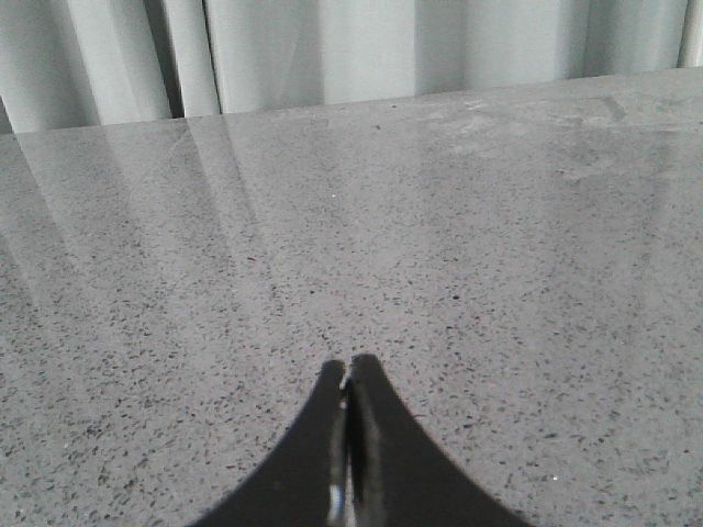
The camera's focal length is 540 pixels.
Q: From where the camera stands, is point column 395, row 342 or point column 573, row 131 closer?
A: Point column 395, row 342.
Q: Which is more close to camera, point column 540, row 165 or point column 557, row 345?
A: Point column 557, row 345.
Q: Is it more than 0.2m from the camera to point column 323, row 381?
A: No.
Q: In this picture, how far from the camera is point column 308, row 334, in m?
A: ~0.266m.
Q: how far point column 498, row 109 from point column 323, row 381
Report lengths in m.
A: ~0.525m.
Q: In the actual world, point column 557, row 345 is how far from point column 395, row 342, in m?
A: ~0.072m.
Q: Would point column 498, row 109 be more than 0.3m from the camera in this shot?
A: Yes.
